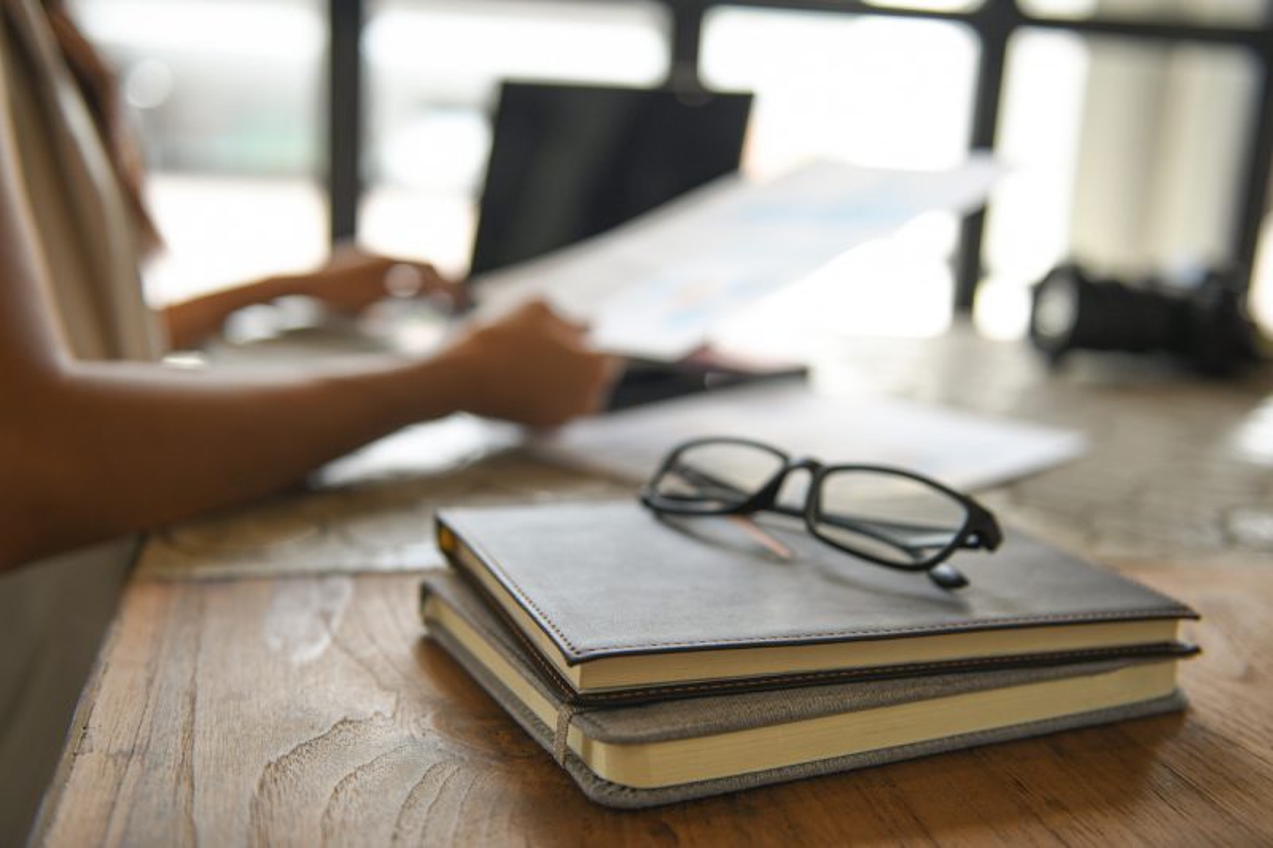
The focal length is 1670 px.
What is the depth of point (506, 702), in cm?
48.7
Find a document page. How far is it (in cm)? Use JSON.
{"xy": [820, 436], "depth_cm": 84.7}
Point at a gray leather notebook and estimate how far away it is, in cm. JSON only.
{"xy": [778, 716], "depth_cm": 45.2}
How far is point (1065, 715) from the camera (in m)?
0.498
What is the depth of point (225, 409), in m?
0.643
